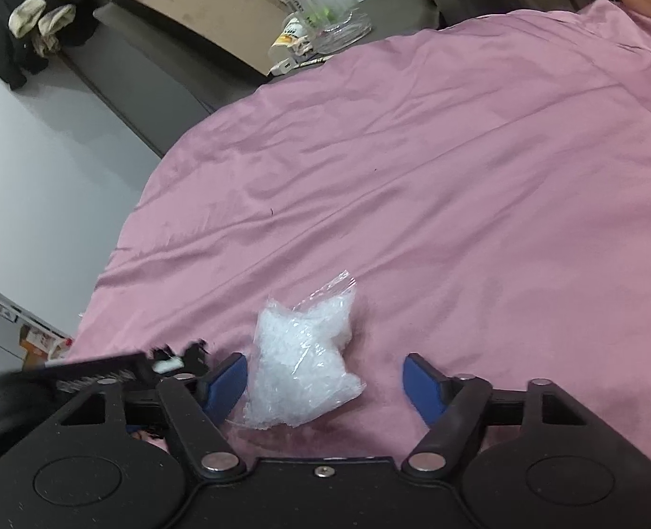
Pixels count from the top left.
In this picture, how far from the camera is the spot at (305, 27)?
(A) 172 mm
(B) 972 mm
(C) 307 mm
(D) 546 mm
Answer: D
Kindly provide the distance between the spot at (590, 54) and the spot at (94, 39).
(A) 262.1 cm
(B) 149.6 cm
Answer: B
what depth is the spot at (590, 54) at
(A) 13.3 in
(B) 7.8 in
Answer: B
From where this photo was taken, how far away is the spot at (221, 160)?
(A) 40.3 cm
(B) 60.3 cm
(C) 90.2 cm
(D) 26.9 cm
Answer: A
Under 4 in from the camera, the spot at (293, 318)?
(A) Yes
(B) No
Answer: B
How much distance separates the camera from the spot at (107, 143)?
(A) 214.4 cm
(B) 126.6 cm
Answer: B
